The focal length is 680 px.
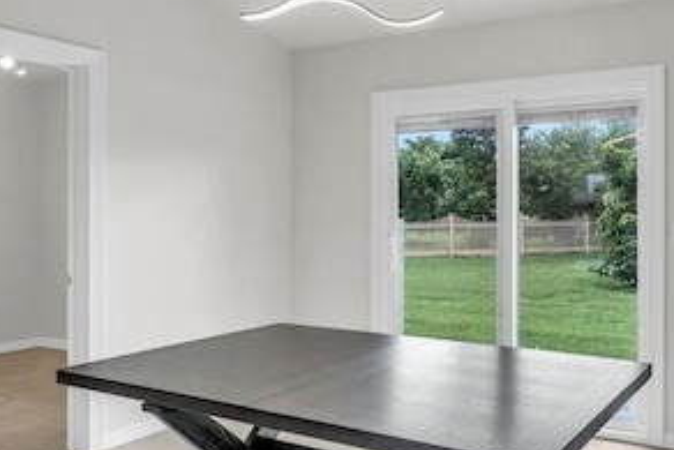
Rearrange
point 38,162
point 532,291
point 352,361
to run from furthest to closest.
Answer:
point 38,162 → point 532,291 → point 352,361

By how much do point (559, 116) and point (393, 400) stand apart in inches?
101

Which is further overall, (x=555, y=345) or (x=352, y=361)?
(x=555, y=345)

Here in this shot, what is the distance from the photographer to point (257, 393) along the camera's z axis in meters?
1.95

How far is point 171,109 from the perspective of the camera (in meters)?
4.21

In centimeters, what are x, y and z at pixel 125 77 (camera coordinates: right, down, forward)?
(-111, -81, 397)

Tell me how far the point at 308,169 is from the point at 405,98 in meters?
0.94

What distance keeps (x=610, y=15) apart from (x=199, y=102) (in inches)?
98.5

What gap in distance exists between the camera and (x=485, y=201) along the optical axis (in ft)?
13.5

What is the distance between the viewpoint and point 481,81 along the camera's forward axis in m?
4.03

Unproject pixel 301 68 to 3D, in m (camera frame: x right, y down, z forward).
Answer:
(-0.22, -1.12, 4.94)

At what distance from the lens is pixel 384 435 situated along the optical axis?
1557mm

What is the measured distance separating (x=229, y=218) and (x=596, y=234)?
2327 mm

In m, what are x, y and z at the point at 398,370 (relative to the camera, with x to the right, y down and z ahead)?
(0.21, 0.46, 2.15)

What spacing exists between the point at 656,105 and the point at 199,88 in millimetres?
2709

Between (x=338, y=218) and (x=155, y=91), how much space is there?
140 cm

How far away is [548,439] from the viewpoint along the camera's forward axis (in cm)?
145

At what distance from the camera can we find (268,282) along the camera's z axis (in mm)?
4834

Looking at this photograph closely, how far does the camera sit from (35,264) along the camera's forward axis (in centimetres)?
676

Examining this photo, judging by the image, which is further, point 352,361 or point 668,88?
point 668,88

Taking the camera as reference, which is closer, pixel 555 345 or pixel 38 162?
pixel 555 345

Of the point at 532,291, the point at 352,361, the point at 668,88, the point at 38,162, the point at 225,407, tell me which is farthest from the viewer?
the point at 38,162

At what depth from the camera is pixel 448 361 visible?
7.34ft
